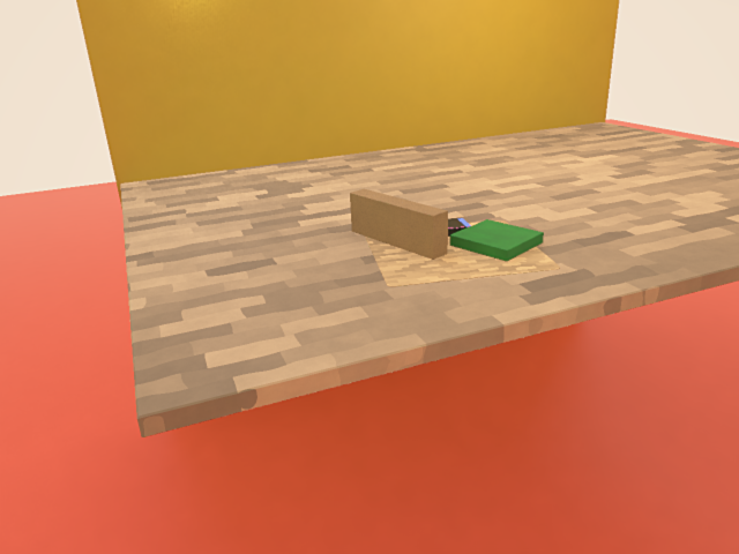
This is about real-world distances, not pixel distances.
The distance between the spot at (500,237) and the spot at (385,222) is 8.2 in.
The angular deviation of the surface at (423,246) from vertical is 0°.
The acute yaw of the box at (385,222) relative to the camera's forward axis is 40°.
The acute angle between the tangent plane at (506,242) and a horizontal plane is 1°.
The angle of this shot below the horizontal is 24°.
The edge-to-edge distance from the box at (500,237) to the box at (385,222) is 1.3 in.
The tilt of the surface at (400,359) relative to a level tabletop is 90°.
